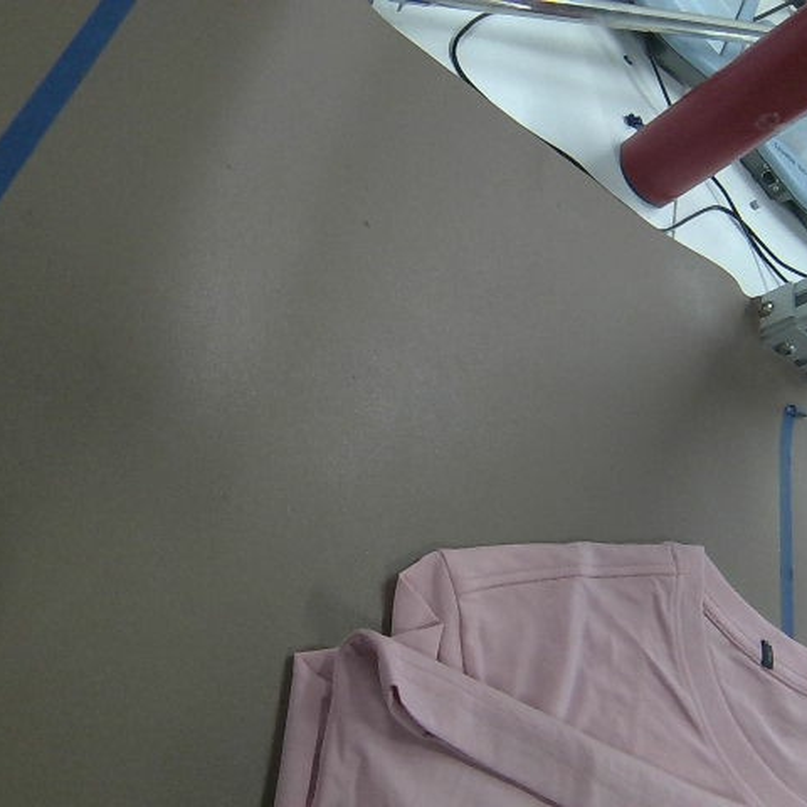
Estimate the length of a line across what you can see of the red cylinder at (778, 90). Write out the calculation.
True size ≈ 6.0 cm
Opposite edges: (749, 48), (798, 118)
Apparent size = sqrt((798 - 749)^2 + (118 - 48)^2) = 85 px
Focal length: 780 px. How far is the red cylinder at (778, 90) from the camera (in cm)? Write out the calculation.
Depth = focal length * true size / apparent size = 780 * 6.0 / 85 = 55.1 cm
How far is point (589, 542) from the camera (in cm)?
33.7
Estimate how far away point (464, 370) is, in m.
0.329
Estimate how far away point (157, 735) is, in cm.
22.0
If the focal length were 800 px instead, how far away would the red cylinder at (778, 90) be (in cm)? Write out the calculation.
Depth = focal length * true size / apparent size = 800 * 6.0 / 85 = 56.5 cm
